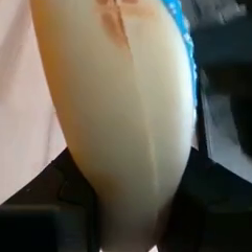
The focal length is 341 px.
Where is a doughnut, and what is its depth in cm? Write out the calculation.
Position in the image: (119, 71)
Edges: (56, 112), (196, 74)
Span in pixels = sqrt((196 - 56)^2 + (112 - 74)^2) = 145 px
Actual span ≈ 3.0 cm
Distance from the camera = focal length * actual span / span in pixels = 341 * 3.0 / 145 = 7.1 cm
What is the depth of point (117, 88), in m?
0.066
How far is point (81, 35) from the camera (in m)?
0.066
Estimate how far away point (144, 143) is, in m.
0.067
